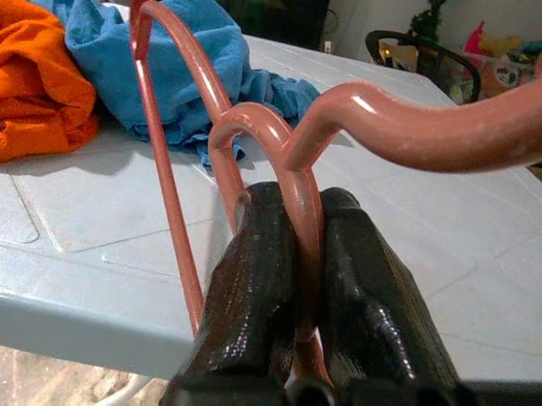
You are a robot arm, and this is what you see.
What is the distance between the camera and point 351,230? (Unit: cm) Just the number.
6.9
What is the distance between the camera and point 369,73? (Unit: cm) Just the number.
70.7
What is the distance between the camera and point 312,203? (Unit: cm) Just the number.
7.1
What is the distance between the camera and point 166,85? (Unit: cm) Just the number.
27.3
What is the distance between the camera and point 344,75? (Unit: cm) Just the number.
63.4
